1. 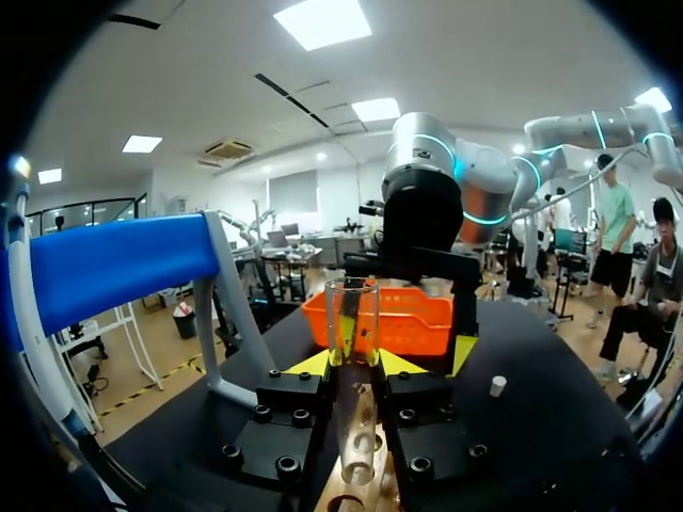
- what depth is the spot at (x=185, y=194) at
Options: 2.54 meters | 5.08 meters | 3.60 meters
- 3.60 meters
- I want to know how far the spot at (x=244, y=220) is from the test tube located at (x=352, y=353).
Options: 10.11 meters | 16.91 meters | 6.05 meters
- 6.05 meters
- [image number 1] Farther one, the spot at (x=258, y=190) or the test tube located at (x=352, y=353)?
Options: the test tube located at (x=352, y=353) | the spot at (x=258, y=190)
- the spot at (x=258, y=190)
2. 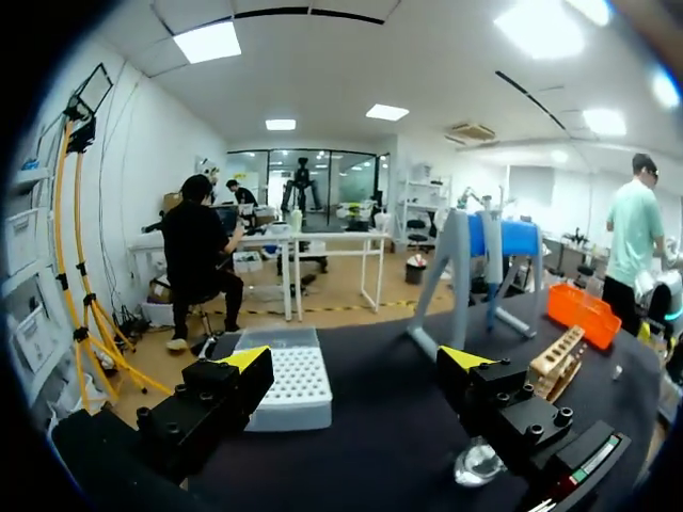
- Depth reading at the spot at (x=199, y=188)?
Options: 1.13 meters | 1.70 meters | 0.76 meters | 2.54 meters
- 1.13 meters
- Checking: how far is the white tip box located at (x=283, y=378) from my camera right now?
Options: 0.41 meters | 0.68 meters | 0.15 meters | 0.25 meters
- 0.25 meters
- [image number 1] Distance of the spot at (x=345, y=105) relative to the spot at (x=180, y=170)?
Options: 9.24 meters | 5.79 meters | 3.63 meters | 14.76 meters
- 3.63 meters
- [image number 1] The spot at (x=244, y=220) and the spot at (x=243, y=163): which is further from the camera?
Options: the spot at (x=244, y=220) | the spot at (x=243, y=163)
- the spot at (x=244, y=220)
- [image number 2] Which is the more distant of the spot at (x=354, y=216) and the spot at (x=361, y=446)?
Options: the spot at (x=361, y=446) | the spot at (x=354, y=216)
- the spot at (x=354, y=216)
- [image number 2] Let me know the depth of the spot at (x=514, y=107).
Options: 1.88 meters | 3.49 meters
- 1.88 meters
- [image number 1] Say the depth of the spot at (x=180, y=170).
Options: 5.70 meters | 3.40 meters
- 3.40 meters
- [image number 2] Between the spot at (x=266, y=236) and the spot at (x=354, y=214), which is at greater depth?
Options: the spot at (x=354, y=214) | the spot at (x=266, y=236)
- the spot at (x=354, y=214)
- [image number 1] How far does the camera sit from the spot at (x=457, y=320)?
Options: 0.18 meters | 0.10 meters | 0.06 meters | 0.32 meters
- 0.18 meters
